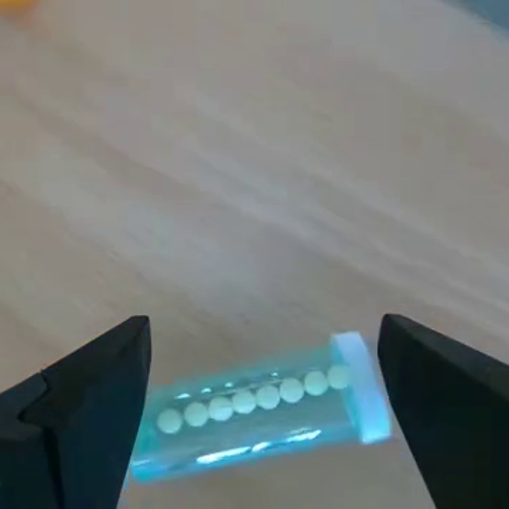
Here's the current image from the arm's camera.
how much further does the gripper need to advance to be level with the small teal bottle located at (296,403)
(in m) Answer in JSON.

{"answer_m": 0.005}

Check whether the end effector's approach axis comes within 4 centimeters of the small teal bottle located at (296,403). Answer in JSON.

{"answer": true}

